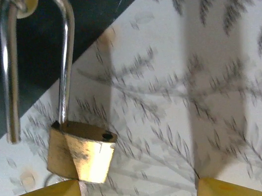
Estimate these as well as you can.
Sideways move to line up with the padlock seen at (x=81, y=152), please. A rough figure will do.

3 cm to the left.

